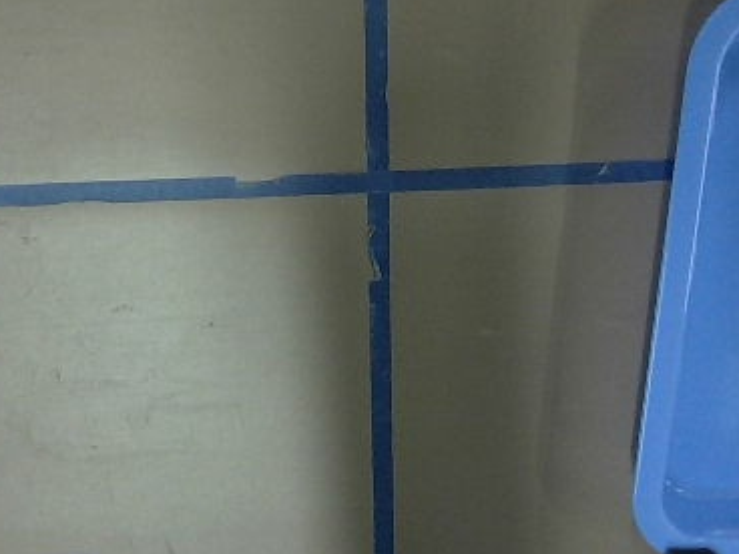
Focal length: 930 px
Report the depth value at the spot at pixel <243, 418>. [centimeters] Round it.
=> 45 cm
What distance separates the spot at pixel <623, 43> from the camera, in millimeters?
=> 417 mm
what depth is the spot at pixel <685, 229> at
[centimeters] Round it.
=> 41 cm
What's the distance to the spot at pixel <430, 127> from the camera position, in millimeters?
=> 420 mm
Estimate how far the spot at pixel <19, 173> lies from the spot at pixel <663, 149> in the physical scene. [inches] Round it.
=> 11 in
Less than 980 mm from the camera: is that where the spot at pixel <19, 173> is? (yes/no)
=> yes
